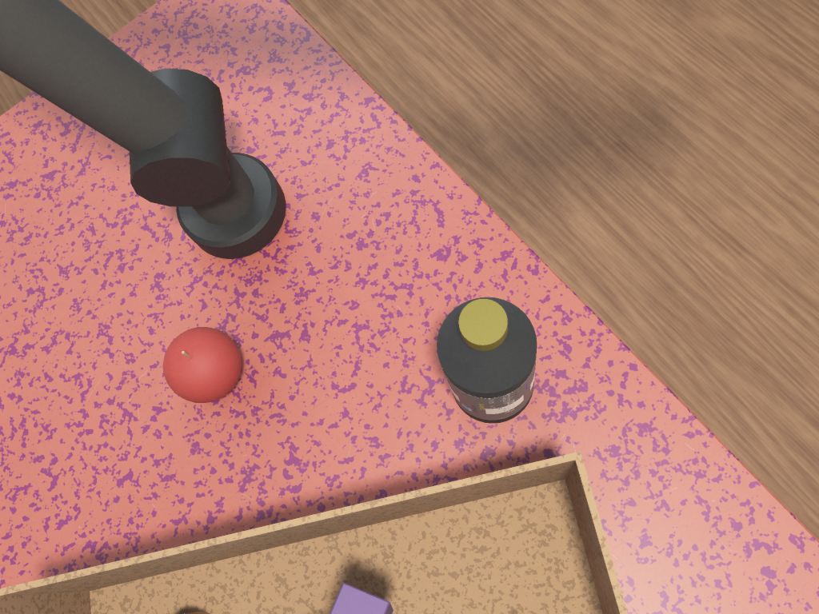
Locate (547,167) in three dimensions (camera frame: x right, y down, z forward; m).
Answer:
(0.263, -0.266, 1.425)

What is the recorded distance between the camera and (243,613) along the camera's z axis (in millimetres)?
582

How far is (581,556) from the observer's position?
562 millimetres

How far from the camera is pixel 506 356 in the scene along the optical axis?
482mm

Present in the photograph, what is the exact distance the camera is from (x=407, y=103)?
151.4 centimetres

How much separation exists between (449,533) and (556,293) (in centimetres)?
21.6

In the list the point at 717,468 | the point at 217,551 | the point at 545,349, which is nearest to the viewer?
the point at 217,551

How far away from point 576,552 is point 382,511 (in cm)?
15.9

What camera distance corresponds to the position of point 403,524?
1.925 feet

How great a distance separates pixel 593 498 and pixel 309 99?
46.9 centimetres

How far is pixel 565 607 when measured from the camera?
552 mm

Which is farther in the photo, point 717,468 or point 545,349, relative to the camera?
point 545,349

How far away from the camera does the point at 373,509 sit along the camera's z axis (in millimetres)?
490

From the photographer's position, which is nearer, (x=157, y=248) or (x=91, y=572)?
(x=91, y=572)

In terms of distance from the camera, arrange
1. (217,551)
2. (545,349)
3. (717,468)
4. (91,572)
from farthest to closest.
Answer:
(545,349), (717,468), (217,551), (91,572)

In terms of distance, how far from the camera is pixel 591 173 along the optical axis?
4.621 ft

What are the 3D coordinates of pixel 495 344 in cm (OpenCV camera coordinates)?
(5.3, 2.3, 46.2)

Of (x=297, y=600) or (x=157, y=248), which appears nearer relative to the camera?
(x=297, y=600)

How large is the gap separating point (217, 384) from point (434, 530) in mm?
208

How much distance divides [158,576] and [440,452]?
24.6cm

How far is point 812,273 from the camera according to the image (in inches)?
50.79

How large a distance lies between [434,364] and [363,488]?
0.382ft

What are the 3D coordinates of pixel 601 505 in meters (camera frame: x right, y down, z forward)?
(0.147, 0.152, 0.574)
